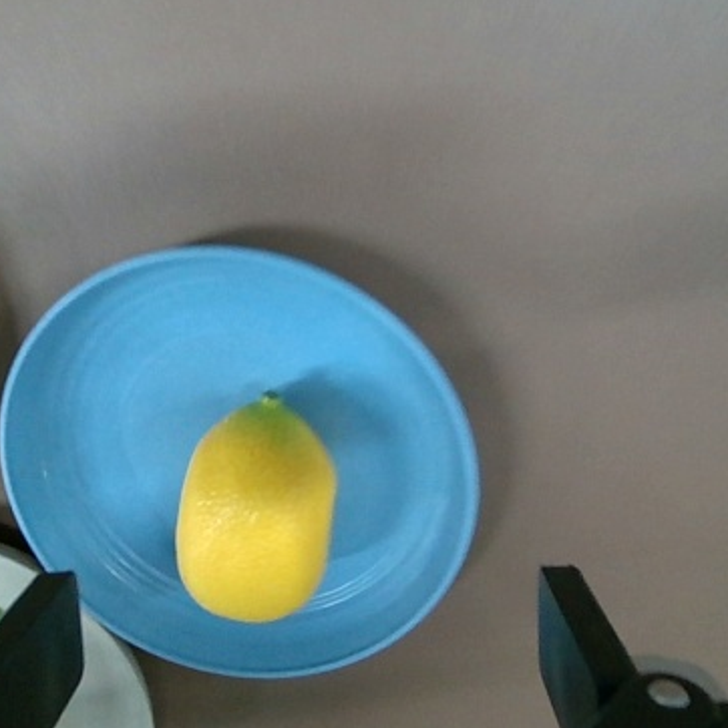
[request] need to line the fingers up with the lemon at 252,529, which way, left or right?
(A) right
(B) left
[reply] B
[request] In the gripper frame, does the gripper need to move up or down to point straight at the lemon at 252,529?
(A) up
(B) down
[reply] B
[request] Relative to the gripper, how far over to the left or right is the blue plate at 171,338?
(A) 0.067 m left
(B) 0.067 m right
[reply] A
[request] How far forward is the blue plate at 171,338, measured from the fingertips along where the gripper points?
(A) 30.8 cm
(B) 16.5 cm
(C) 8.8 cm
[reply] B
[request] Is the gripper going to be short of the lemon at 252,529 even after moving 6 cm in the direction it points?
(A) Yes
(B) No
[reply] A
